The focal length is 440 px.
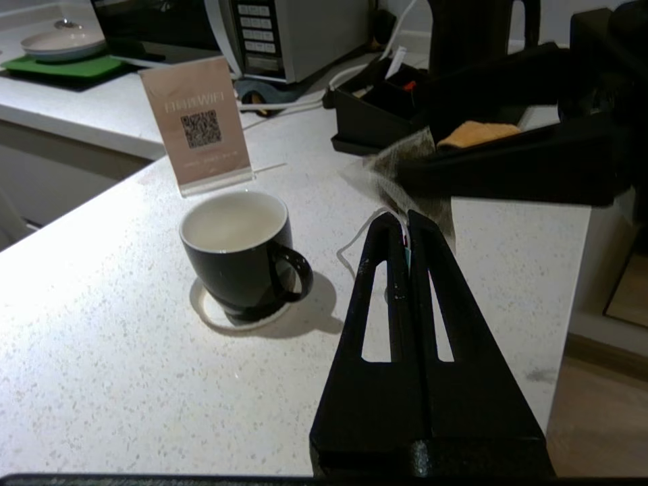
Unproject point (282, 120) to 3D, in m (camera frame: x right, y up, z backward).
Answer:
(-0.068, 0.207, -0.750)

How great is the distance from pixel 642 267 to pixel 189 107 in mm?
1585

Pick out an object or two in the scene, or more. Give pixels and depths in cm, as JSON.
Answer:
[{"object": "low compartment box", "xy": [377, 114], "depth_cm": 57.8}]

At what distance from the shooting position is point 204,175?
60.3cm

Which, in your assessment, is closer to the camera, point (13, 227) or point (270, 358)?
point (270, 358)

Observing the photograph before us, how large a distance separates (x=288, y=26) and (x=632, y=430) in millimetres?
1175

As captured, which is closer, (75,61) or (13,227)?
(75,61)

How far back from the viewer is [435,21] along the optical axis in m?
0.650

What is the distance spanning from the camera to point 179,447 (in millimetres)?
330

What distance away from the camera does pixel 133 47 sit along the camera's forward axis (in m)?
0.946

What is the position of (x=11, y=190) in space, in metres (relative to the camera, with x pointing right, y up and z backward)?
(-0.809, 0.136, -1.220)

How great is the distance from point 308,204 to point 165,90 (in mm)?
212

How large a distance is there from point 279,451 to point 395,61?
1.901 feet

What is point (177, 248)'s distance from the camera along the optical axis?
0.512m

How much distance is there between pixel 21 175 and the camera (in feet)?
3.699

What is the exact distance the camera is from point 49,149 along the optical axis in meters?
0.972

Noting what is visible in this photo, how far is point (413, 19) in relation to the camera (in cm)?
94.4

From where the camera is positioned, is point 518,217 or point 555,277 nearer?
point 555,277
